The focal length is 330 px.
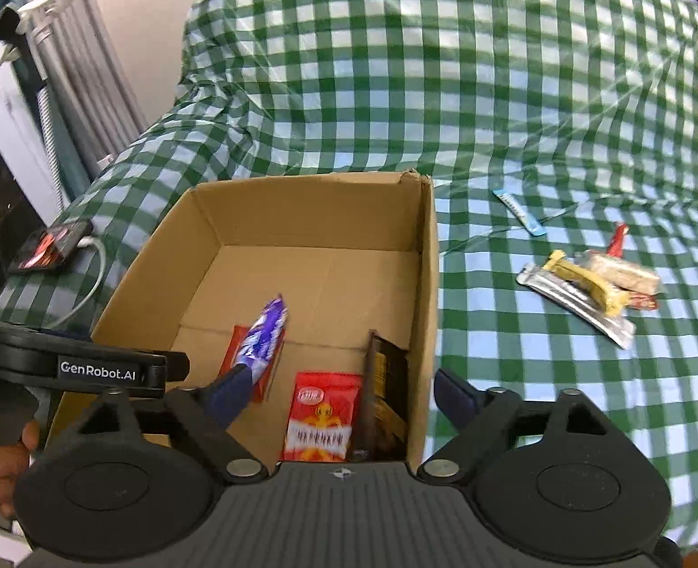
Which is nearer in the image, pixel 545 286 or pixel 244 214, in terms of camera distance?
pixel 545 286

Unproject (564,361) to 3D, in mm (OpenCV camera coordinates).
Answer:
(217, 76, 280)

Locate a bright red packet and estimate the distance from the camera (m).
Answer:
(322,417), 0.253 m

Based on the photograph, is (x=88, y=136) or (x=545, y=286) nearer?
(x=545, y=286)

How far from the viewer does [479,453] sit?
61 millimetres

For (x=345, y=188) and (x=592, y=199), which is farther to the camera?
(x=592, y=199)

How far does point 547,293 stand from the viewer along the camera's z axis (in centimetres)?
32.9

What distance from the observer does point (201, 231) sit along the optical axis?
0.380 m

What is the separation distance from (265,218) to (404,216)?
0.158 metres

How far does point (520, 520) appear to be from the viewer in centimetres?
3.8

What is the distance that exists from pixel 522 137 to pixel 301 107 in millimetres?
380

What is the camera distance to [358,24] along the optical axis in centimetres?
43.2

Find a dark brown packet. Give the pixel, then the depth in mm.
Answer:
(386, 395), 259 mm

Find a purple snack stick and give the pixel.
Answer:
[266, 341]

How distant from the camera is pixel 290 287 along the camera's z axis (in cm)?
36.4

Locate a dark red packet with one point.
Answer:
(237,350)

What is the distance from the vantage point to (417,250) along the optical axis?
1.200 feet

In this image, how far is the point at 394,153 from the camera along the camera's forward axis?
53.1 centimetres

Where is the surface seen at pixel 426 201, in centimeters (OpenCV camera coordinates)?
(6.9, -7.3, 28.8)

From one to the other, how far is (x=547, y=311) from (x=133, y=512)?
0.381 metres

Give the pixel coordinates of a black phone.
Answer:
(49, 247)

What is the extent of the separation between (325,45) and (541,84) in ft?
1.205

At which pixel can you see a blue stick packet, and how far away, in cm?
(518,213), 41.3 cm
